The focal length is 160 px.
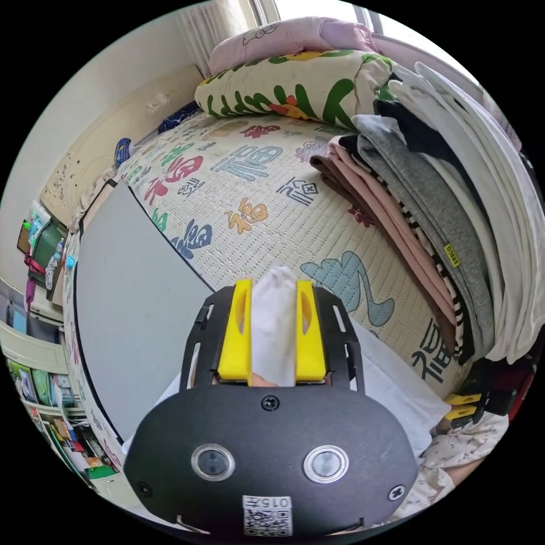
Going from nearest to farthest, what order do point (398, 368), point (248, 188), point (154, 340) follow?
point (398, 368) < point (154, 340) < point (248, 188)

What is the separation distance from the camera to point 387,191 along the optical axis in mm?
258

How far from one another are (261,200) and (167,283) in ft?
1.04

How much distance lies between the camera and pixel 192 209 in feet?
1.39

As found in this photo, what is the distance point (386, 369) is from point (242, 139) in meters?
0.96

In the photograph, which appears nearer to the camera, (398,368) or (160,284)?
(398,368)

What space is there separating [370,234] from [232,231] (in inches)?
12.76

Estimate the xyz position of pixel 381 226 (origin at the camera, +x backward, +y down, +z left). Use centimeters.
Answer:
(-30.8, -11.6, -24.9)

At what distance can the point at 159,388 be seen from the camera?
0.815 feet

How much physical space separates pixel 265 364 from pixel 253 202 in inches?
14.79

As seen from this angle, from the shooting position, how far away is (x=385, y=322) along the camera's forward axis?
255 millimetres

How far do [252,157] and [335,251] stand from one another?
1.524 ft

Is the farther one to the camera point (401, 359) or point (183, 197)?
point (183, 197)

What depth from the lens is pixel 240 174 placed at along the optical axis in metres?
0.45

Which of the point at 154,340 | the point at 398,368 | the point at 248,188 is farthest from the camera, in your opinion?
the point at 248,188

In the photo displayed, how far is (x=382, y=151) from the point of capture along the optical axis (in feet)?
0.67

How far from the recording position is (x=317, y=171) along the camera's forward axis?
40.4 cm

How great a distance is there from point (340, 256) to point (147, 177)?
1099mm

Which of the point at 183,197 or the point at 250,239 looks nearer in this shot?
the point at 250,239

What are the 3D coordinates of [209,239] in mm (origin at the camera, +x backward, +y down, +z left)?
(-369, -92, 162)

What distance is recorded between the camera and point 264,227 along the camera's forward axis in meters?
0.36

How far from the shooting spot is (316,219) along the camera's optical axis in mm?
347

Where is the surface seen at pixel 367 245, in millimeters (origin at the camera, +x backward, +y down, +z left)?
(-310, -69, -203)
